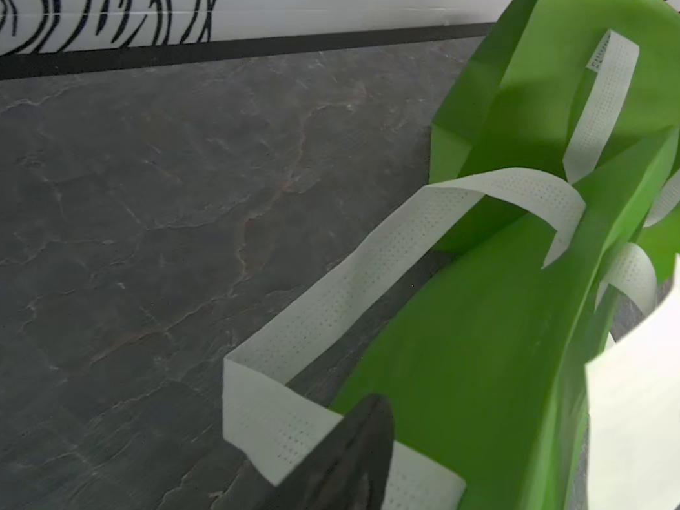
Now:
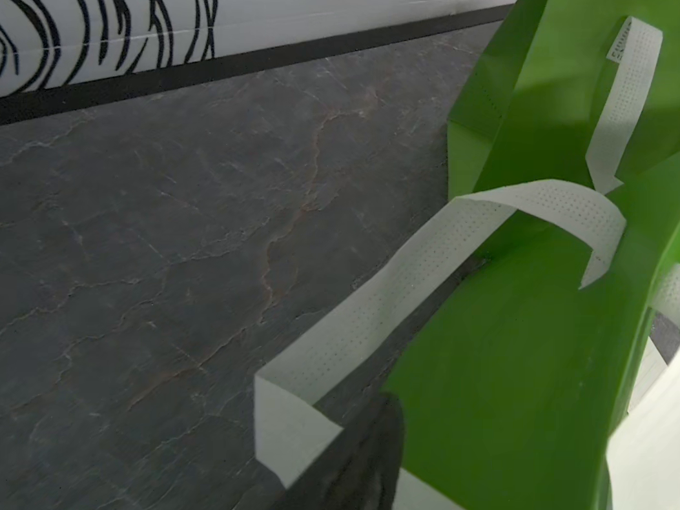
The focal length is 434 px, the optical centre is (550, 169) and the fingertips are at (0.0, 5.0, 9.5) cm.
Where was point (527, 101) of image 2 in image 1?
[508, 102]
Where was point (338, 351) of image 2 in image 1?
[308, 334]
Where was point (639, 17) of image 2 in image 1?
[618, 31]
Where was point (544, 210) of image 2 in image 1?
[508, 194]
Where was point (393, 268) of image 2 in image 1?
[364, 252]
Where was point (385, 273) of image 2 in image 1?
[356, 256]
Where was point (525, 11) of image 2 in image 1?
[512, 18]
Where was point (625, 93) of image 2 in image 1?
[602, 101]
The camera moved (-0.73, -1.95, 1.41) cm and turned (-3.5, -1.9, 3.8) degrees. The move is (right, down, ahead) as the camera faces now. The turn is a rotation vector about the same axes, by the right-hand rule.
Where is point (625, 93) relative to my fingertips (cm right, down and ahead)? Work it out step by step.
Same point in image 1: (602, 101)
Lens distortion: small
Without the rotation = (602, 101) rotated by (3.5, 1.9, -3.8) degrees = (612, 69)
Disparity in y = 69 - 93 = -24 px
Pixels from centre = 69 - 169 = -100 px
Depth = (focal length × move down - pixels from centre × move ahead) / disparity = (434 × (-1.95) - (-100) × 1.41) / (-24) = (-846.3 - (-141)) / (-24) = -705.3 / (-24) = 29.4 cm
Right of the camera ≈ 5.1 cm
Down from the camera ≈ -4.8 cm
Offset = (right, down, depth) - fingertips = (5.1, -4.8, 29.4) - (0.0, 5.0, 9.5) = (5.1, -9.8, 19.9) cm
Between the fingers? no
